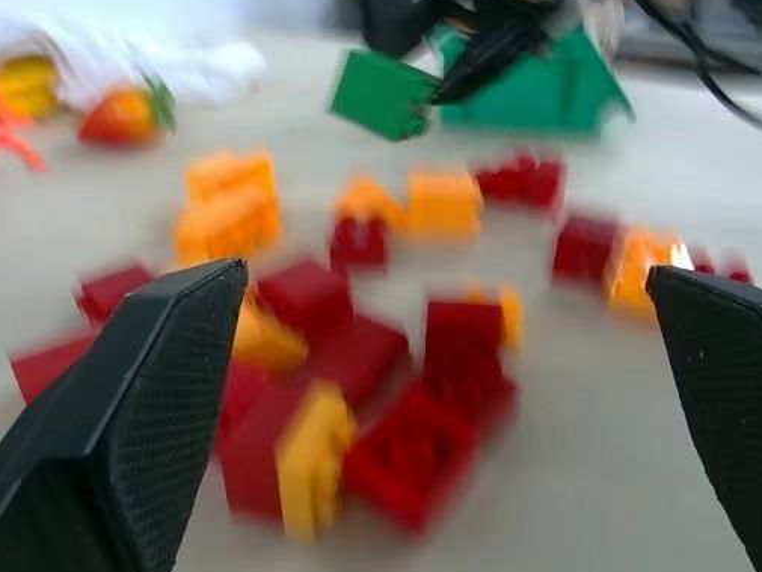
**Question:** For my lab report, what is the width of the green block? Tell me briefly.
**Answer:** It measures about 2.2 inches.

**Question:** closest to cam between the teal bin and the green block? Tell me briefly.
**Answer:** The green block sits closer.

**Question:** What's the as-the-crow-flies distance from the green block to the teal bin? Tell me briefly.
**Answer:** Just about 10.4 inches.

